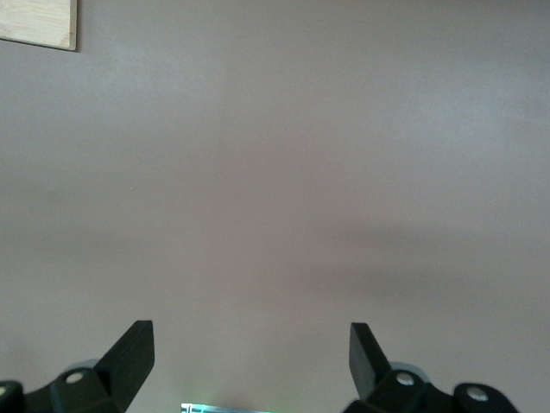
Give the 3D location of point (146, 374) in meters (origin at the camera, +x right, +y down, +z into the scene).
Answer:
(-0.055, 0.071, 0.141)

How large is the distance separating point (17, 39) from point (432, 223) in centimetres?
73.0

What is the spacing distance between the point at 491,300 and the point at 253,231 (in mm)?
461

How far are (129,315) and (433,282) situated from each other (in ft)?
1.847

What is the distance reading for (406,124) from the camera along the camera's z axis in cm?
54.7

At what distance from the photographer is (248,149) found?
55.5 cm

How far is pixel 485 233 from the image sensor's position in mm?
586

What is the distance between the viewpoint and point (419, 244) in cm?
59.0

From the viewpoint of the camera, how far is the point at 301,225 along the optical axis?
1.908 feet

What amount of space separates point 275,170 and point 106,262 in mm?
342

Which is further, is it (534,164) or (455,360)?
(455,360)

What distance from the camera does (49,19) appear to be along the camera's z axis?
504 mm

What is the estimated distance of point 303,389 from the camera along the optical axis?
2.135 feet

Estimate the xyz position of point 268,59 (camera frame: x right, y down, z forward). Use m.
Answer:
(-0.010, -0.232, 0.526)

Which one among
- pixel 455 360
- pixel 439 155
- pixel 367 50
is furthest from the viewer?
pixel 455 360

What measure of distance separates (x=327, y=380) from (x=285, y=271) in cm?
24.3

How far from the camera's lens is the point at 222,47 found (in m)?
0.522

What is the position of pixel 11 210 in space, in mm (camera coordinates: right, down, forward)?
(-454, 7, 574)

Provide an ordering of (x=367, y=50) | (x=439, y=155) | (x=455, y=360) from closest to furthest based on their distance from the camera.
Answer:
(x=367, y=50)
(x=439, y=155)
(x=455, y=360)

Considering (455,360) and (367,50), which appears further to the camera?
(455,360)

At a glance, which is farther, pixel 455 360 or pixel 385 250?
pixel 455 360

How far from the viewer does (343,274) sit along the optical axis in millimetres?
601

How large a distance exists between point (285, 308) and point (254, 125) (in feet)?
1.088
